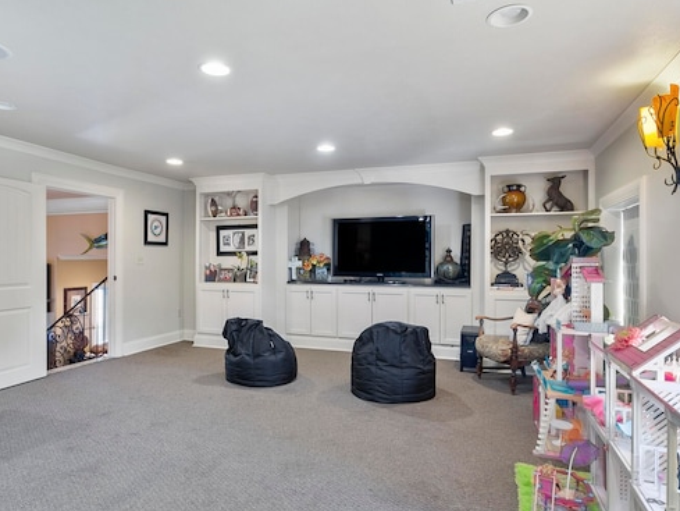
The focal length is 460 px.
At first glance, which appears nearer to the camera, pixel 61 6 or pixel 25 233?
pixel 61 6

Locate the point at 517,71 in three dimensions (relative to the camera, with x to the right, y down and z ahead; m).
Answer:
(1.02, -1.05, 2.70)

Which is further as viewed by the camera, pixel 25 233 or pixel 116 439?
pixel 25 233

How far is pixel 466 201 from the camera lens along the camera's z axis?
19.1 feet

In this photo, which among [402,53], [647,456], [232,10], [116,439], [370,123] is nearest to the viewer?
[647,456]

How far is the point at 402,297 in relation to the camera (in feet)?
18.4

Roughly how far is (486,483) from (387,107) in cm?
245

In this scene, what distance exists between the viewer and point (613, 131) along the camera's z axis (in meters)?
3.83

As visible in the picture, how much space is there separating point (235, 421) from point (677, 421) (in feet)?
9.02

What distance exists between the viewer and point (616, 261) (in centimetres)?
400

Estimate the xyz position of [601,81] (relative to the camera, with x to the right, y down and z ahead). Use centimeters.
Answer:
(157, -105, 286)

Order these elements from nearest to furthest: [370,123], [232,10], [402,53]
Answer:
1. [232,10]
2. [402,53]
3. [370,123]

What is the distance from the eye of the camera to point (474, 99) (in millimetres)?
3153

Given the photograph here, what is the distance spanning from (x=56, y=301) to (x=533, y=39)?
8.92 m

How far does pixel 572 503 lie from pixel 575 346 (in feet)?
3.20

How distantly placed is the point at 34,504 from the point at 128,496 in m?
0.43

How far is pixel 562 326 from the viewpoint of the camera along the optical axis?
9.14 feet

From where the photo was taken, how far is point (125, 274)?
18.0 feet

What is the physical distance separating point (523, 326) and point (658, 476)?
2.58 metres

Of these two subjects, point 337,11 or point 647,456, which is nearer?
point 647,456

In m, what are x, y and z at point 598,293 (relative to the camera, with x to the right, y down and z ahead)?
(1.46, 0.21, 2.68)

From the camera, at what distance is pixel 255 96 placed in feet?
9.94

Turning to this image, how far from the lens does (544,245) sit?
10.7 ft
